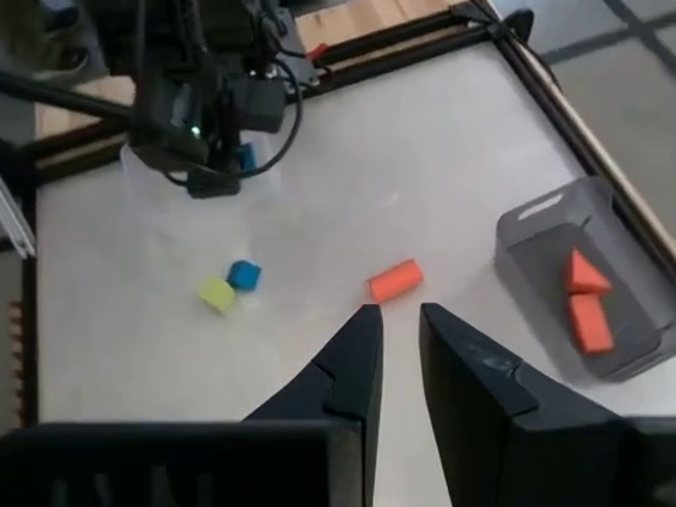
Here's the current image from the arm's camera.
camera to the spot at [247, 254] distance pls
59.4 centimetres

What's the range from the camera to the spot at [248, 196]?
63.5 centimetres

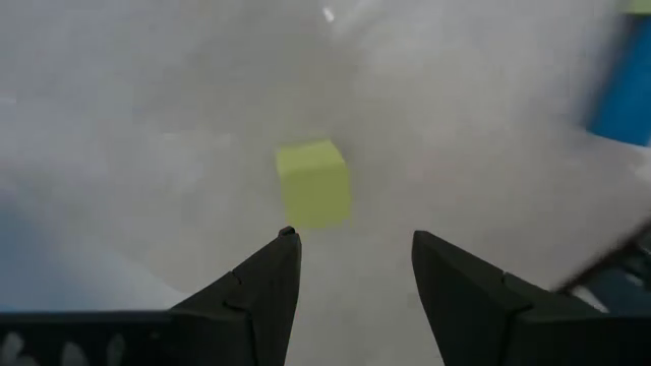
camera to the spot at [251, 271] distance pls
7.5 centimetres

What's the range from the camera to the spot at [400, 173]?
18.7 centimetres

